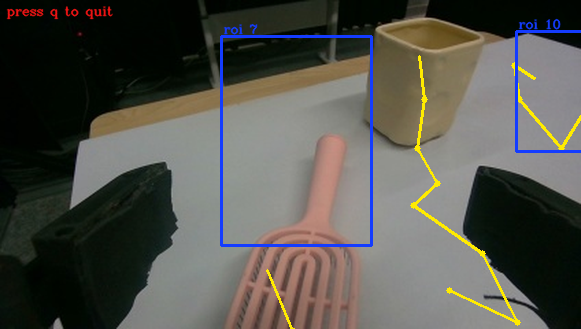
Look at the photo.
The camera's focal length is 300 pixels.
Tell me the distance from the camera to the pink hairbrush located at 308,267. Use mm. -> 193
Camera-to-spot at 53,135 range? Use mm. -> 1190
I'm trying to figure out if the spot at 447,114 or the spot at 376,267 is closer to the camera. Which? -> spot at 376,267
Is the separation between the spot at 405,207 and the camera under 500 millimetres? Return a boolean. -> true
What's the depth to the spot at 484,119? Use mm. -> 370
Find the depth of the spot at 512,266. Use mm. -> 76
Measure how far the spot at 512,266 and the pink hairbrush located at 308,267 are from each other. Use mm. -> 132
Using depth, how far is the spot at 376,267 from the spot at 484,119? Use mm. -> 265
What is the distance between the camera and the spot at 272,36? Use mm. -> 1785
